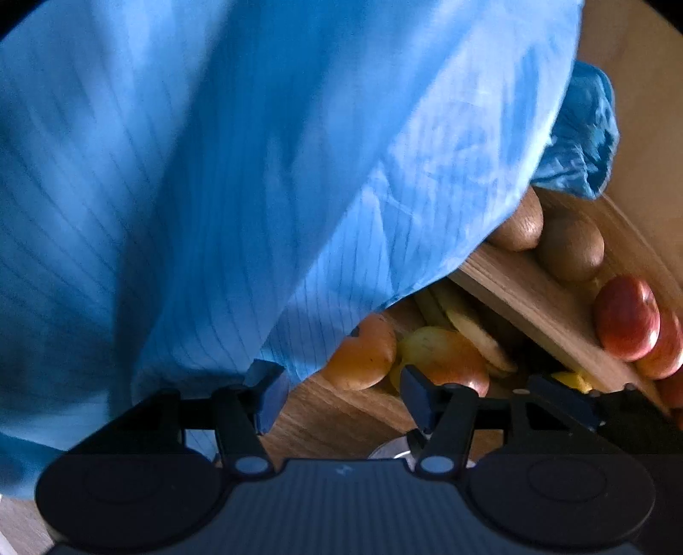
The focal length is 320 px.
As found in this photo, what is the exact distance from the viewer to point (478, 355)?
0.18 metres

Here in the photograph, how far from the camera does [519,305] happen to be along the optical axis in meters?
0.17

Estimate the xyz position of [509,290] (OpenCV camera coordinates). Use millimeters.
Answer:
(96, -3, 168)

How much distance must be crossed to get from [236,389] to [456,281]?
0.13 m

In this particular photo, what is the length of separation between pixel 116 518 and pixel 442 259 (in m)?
0.13

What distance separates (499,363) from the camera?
19.7cm

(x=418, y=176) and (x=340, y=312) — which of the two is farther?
(x=340, y=312)

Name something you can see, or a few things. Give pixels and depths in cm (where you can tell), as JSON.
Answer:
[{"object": "yellow-red apple", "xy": [444, 359], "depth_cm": 17.0}, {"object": "orange fruit", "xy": [363, 359]}]

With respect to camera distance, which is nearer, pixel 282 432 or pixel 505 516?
pixel 505 516

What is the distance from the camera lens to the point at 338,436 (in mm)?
159

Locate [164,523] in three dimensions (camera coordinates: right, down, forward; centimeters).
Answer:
(-3.2, 4.0, 3.8)

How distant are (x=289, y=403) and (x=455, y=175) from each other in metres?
0.13

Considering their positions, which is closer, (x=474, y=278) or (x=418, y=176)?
(x=418, y=176)

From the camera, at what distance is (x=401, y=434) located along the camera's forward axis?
171 mm

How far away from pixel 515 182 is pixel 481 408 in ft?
0.29

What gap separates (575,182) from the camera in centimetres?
14.1

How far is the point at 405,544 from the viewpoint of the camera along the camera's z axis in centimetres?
3.9

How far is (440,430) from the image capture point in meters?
0.07
